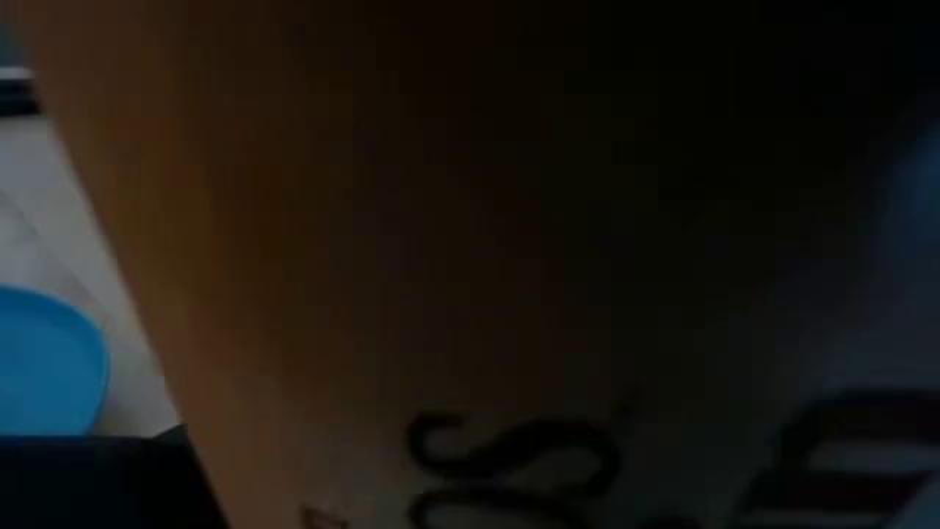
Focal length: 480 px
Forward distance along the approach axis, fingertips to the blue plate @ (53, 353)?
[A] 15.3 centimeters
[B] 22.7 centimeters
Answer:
[A]
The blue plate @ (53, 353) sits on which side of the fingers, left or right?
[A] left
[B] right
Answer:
[A]
